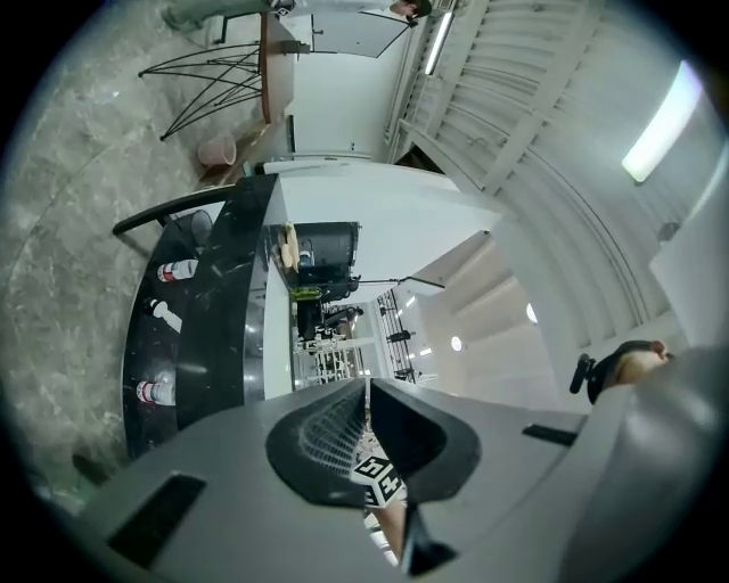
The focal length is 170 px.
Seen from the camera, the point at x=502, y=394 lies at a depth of 4113 mm.
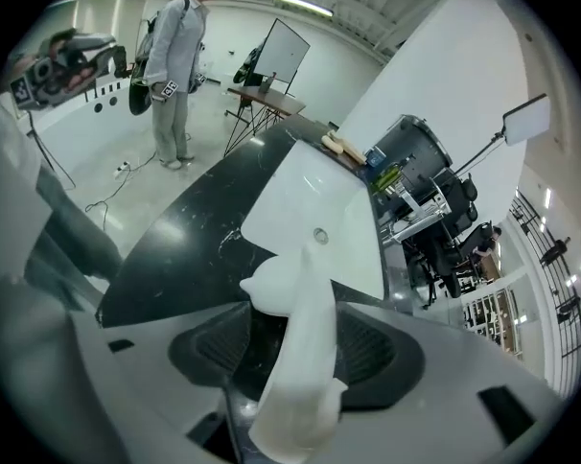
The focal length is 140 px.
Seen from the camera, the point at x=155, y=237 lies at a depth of 127 mm.
